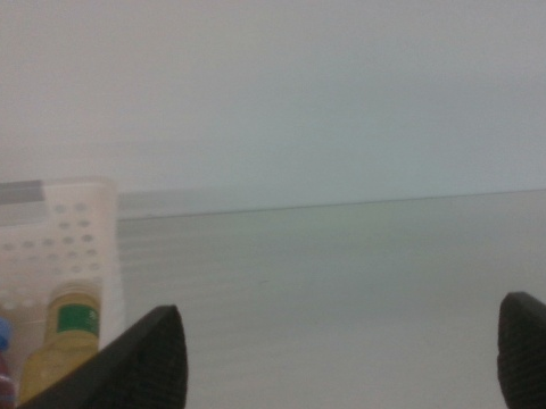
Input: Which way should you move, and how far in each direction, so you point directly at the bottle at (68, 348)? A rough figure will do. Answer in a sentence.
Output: 0.19 m to the left and 0.16 m down should do it.
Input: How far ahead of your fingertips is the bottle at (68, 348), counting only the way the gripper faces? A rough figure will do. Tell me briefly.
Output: 0.22 m or so.
